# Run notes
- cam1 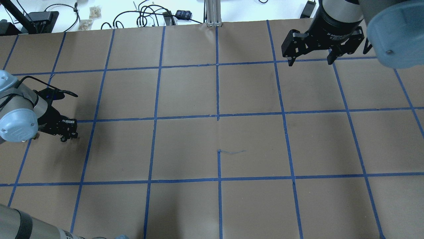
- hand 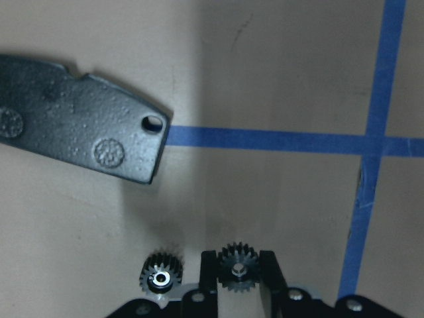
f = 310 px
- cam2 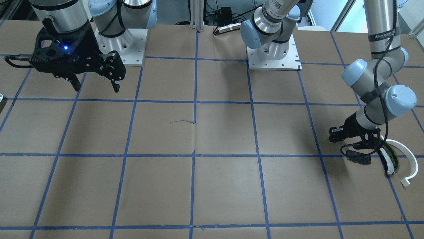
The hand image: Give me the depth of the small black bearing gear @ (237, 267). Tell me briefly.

14.6 centimetres.

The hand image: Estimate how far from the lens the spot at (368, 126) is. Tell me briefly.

Depth: 15.4 centimetres.

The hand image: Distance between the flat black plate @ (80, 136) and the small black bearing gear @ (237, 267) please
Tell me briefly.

About 9.5 centimetres, straight-line.

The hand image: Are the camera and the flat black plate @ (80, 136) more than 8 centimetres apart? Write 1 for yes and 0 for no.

1

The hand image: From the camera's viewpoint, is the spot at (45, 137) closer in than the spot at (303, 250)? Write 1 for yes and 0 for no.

1

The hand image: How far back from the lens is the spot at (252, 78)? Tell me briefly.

14.6 centimetres.

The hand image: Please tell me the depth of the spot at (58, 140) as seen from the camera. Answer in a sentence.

The depth is 13.9 centimetres.

